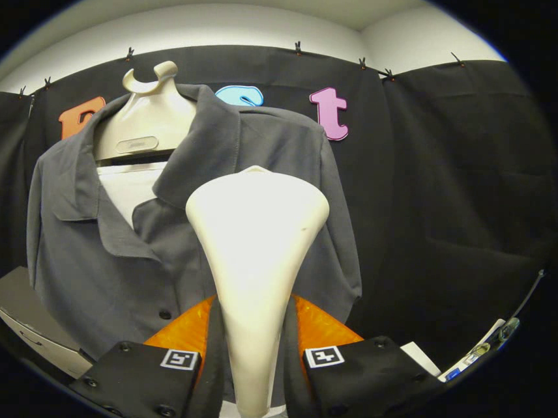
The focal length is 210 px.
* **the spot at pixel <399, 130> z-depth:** 98.6 centimeters.
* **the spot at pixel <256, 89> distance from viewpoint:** 76.3 centimeters.
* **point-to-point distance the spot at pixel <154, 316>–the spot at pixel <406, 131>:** 130.0 centimeters.
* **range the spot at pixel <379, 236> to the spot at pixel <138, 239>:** 116.7 centimeters.
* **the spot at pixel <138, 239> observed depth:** 17.8 centimeters.
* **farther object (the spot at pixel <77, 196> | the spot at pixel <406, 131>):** The spot at pixel <406, 131>.
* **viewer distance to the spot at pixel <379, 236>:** 109.8 centimeters.
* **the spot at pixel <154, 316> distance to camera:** 19.6 centimeters.
